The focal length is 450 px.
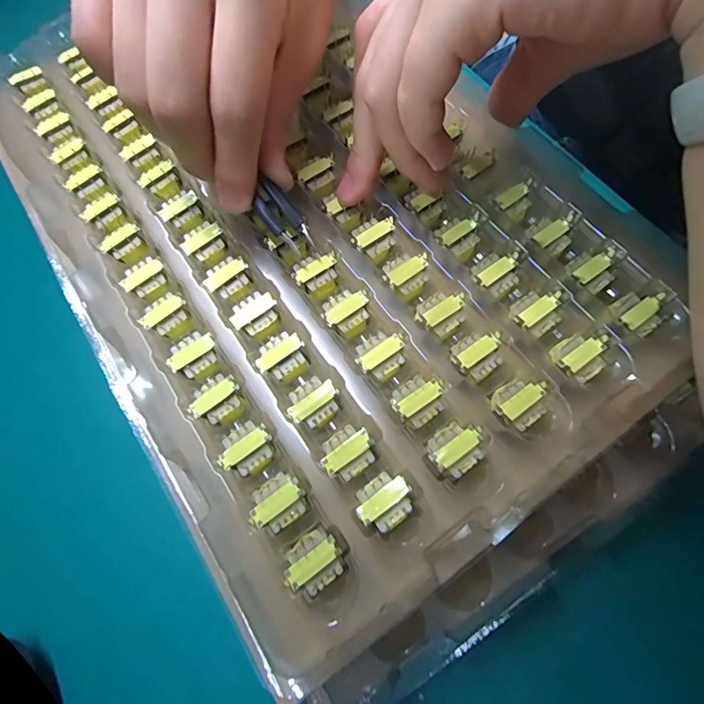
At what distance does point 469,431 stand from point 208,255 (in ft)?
0.442

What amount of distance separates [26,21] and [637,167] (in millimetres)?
540

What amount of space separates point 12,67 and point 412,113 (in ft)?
0.825

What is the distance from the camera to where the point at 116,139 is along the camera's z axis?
0.226 metres

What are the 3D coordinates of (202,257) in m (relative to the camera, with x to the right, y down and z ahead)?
(-0.069, -0.043, 0.201)

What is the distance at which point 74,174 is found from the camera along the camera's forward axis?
0.714 ft

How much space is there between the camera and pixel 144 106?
0.491ft

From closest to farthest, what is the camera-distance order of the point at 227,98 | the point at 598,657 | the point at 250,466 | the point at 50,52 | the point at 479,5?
the point at 479,5
the point at 227,98
the point at 250,466
the point at 598,657
the point at 50,52

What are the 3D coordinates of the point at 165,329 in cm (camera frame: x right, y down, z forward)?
(-8.0, -1.0, 18.9)

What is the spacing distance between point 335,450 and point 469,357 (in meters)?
0.062

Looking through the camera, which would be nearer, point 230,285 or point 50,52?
point 230,285

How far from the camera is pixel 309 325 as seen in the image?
17.7cm

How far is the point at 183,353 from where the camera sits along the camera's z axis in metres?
0.182

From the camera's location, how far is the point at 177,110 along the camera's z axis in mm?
144

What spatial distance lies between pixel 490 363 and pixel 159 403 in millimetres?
137

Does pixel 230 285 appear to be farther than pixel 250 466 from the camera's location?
Yes

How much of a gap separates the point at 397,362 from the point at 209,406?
0.075m

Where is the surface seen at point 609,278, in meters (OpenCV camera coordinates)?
(0.105, -0.031, 0.184)

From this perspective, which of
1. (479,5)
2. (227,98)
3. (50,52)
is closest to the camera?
(479,5)

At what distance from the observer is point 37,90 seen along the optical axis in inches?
9.44

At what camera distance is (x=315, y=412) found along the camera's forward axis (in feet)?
0.566

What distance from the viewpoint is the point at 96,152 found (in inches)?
8.77

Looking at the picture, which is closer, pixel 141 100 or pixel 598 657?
pixel 141 100
